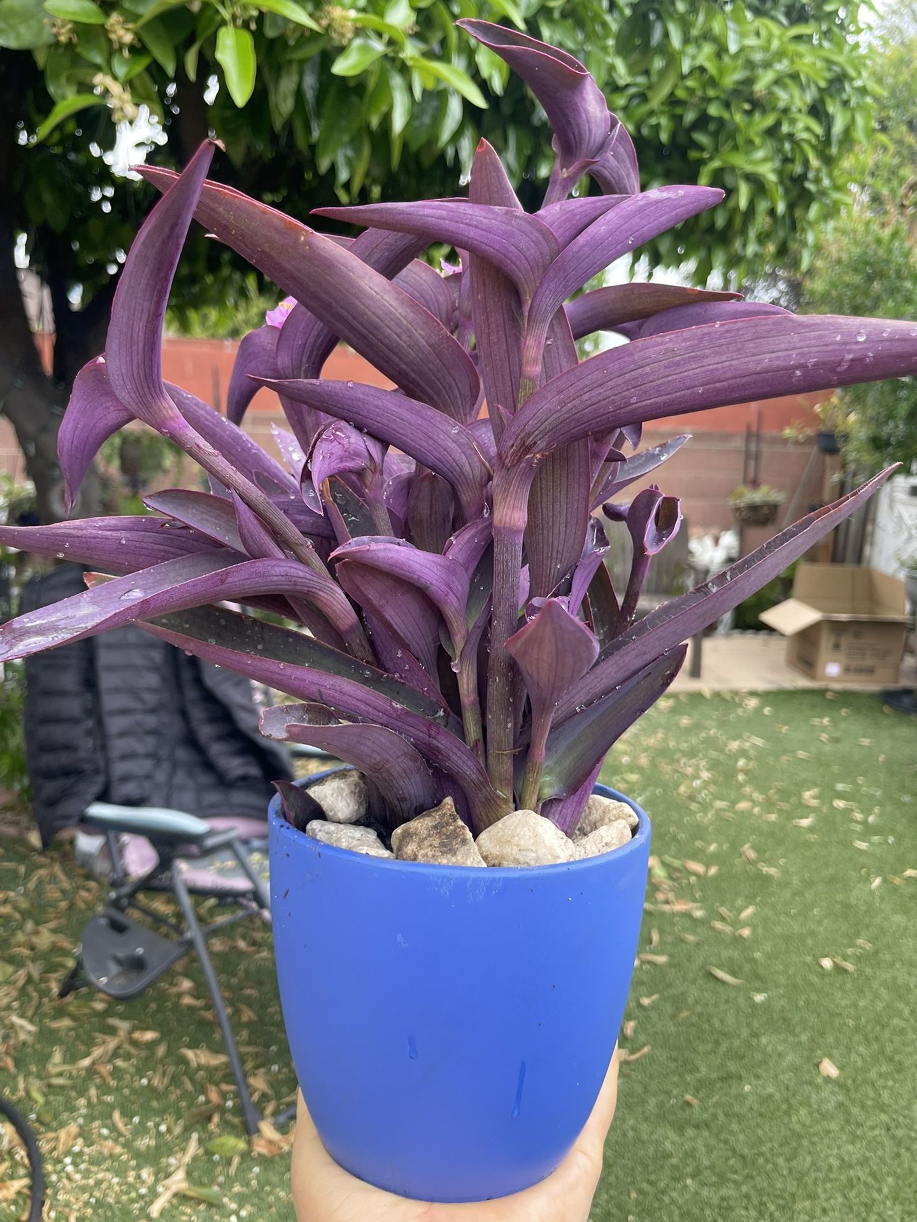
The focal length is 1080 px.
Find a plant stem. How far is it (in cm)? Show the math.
Location: (504, 617)
Opposite edges: (499, 791), (511, 468)
Size in pixels = √((511 - 499)² + (791 - 468)²) = 323 px
Actual size ≈ 11.6 cm
Distance = focal length × actual size / size in pixels = 1080 × 11.6 / 323 = 38.8 cm
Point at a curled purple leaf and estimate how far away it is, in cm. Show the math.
Location: (87, 426)
Opposite edges: (66, 511), (104, 358)
Size in pixels = √((104 - 66)² + (511 - 358)²) = 158 px
Actual size ≈ 5.6 cm
Distance = focal length × actual size / size in pixels = 1080 × 5.6 / 158 = 38.3 cm
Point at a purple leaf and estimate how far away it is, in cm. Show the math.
Location: (335, 694)
Opposite edges: (141, 625), (507, 808)
Size in pixels = √((507 - 141)² + (808 - 625)²) = 409 px
Actual size ≈ 14.8 cm
Distance = focal length × actual size / size in pixels = 1080 × 14.8 / 409 = 39.1 cm
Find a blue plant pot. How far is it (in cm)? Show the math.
Location: (450, 1005)
Opposite edges: (285, 1023), (626, 990)
Size in pixels = √((626 - 285)² + (1023 - 990)²) = 343 px
Actual size ≈ 12.2 cm
Distance = focal length × actual size / size in pixels = 1080 × 12.2 / 343 = 38.4 cm
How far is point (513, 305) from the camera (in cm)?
37.1
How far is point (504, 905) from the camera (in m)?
0.37
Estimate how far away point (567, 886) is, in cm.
37.1
